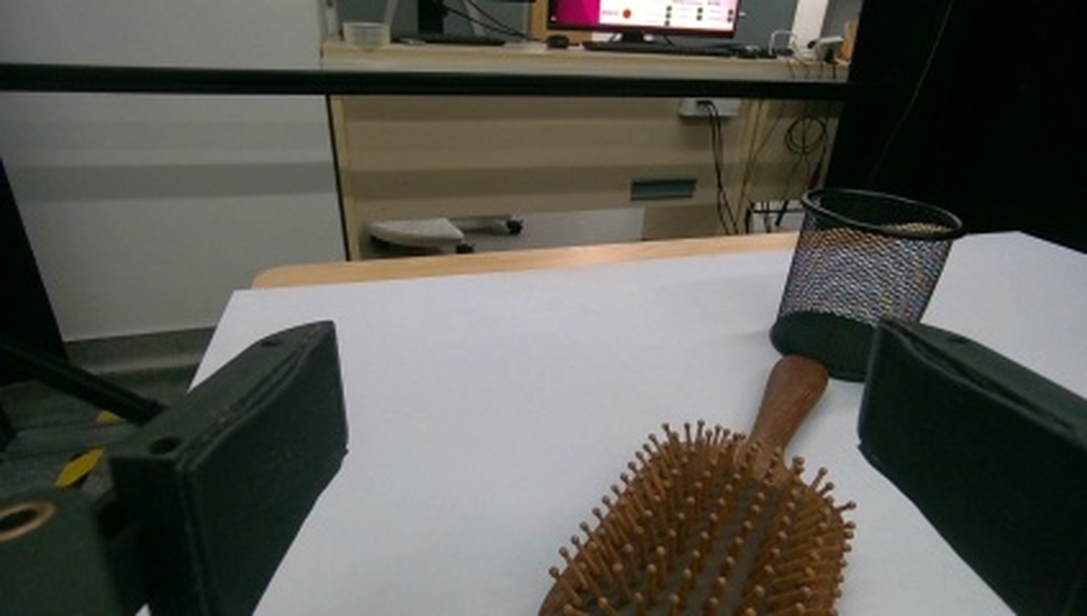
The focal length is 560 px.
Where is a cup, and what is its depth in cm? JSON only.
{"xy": [872, 245], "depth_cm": 30.9}
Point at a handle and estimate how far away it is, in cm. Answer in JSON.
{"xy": [790, 396], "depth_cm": 29.4}
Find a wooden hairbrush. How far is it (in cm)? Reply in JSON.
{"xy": [719, 537], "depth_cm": 20.0}
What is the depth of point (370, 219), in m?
1.463
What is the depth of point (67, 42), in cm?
106.7
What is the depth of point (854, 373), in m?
0.339
